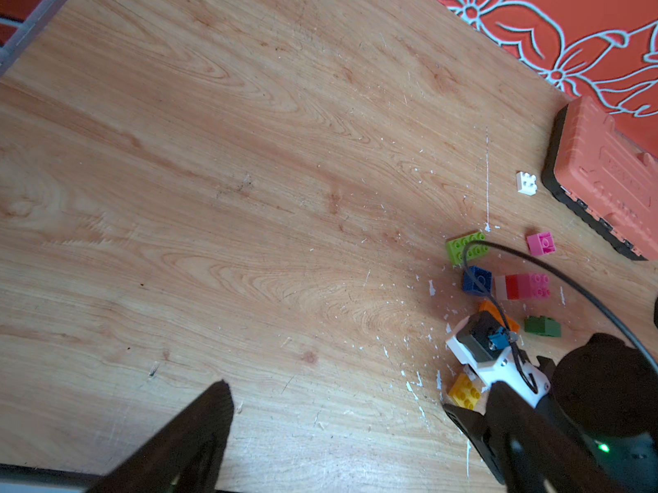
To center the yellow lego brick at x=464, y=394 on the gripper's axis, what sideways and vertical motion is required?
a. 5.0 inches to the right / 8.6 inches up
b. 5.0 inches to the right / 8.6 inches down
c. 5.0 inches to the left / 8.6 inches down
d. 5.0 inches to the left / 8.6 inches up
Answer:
b
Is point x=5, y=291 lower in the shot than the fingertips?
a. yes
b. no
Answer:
b
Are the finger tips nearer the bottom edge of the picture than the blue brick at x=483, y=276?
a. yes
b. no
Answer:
a
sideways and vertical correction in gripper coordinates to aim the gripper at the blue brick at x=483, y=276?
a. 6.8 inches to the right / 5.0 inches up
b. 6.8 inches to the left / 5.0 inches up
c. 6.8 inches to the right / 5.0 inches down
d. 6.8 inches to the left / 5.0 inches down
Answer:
c
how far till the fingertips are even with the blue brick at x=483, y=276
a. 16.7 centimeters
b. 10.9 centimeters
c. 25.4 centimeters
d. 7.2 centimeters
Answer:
c
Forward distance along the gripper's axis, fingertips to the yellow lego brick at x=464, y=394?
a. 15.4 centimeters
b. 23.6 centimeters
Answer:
a
